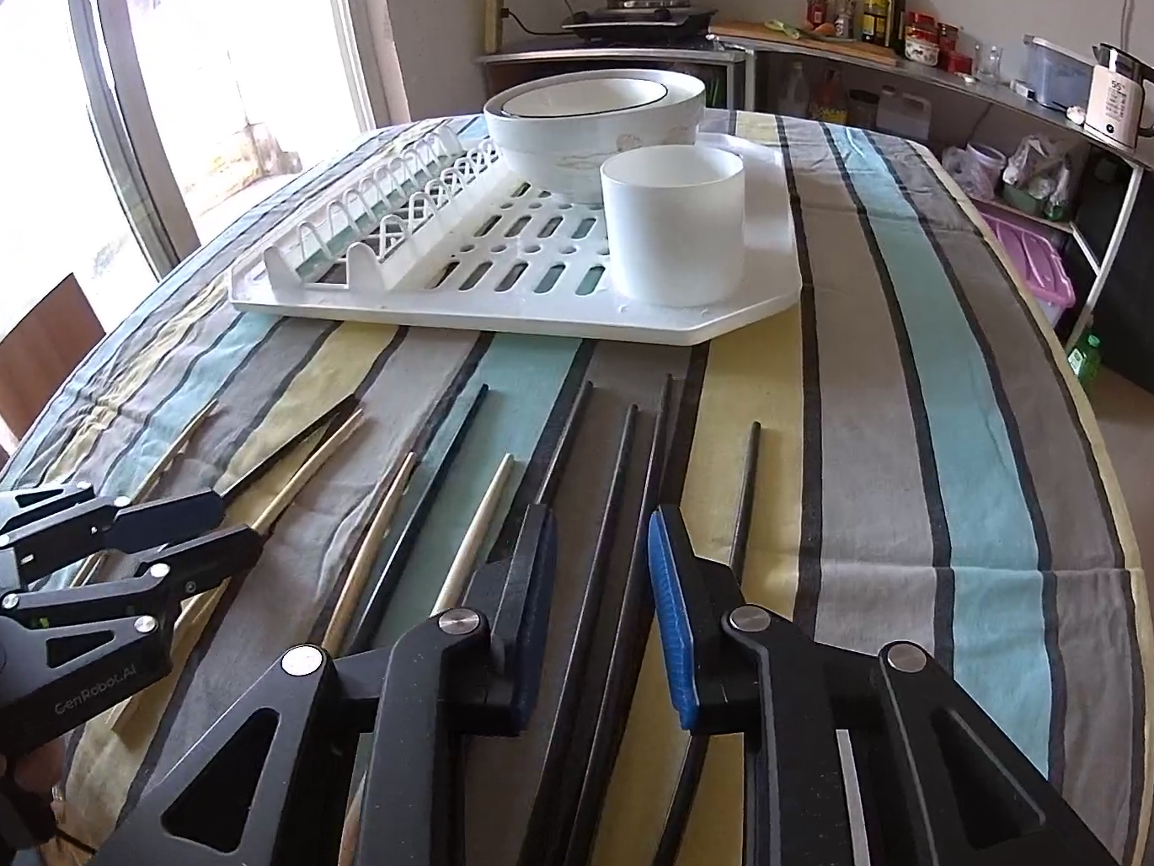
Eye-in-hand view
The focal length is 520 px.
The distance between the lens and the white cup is 0.20m.
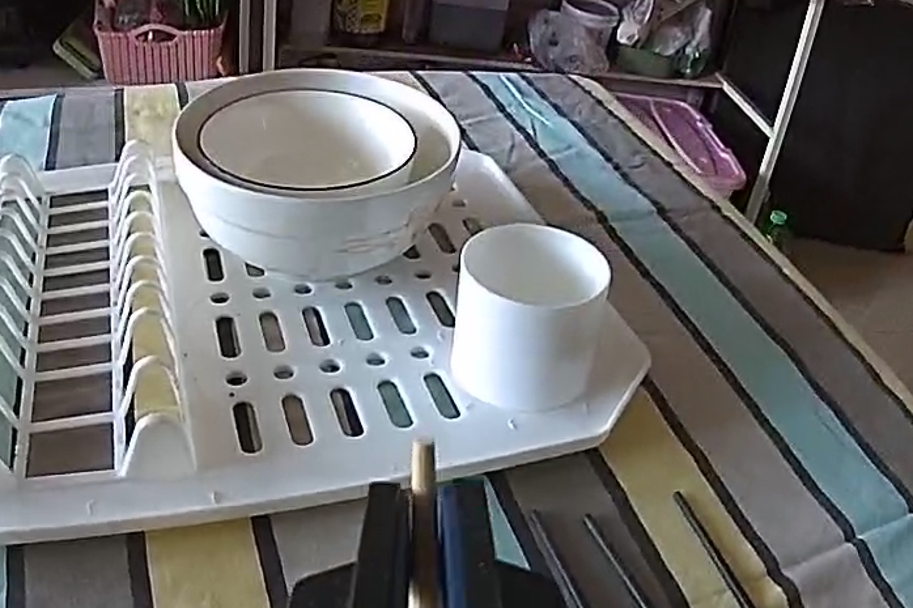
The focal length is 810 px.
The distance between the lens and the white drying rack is 0.36m.
